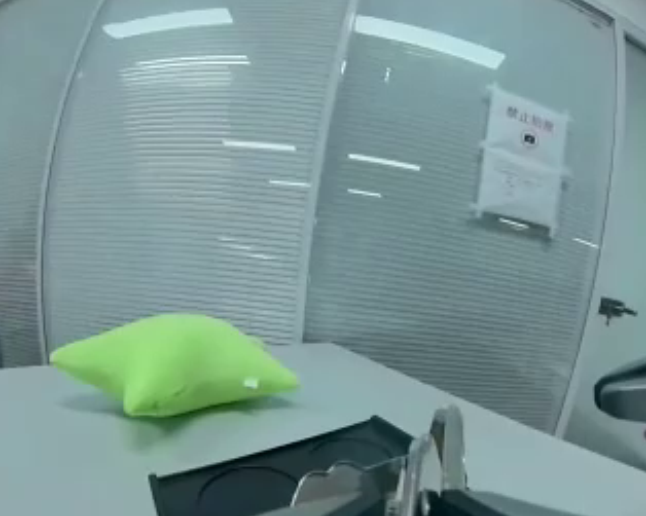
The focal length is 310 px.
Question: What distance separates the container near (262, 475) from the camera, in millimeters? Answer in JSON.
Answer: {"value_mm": 225}

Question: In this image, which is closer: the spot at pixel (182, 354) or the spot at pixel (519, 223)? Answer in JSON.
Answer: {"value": "spot at pixel (182, 354)"}

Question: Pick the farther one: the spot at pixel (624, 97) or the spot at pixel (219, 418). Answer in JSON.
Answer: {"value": "spot at pixel (624, 97)"}

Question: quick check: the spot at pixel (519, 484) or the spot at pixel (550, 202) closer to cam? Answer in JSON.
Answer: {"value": "spot at pixel (519, 484)"}

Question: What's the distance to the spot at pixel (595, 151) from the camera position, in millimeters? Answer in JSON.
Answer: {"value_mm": 914}

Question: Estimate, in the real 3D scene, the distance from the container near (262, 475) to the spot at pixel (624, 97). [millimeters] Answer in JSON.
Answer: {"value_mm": 1670}

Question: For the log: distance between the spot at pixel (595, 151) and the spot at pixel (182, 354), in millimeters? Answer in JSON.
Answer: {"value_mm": 1426}

